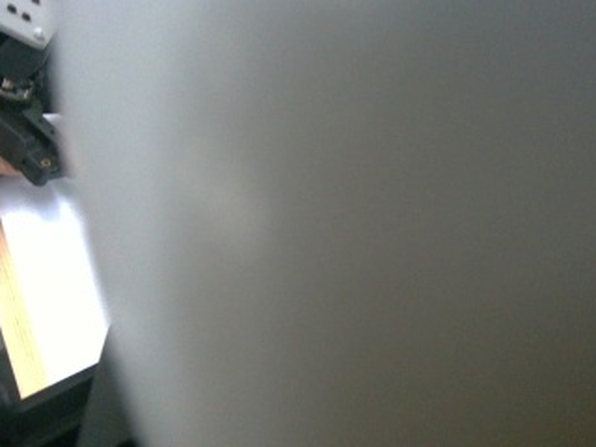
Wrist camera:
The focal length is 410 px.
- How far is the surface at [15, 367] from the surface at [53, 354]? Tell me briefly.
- Approximately 1.0 inches.
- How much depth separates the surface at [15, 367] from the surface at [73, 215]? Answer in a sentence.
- The surface at [73, 215] is 2.4 inches farther back.
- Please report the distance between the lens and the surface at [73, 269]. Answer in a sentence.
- The surface at [73, 269] sits about 11.5 inches away.
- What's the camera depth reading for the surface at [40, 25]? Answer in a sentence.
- The surface at [40, 25] sits about 10.1 inches away.
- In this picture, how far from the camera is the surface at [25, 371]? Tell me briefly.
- 10.1 inches from the camera.
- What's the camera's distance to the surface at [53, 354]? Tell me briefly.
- 10.1 inches, roughly.
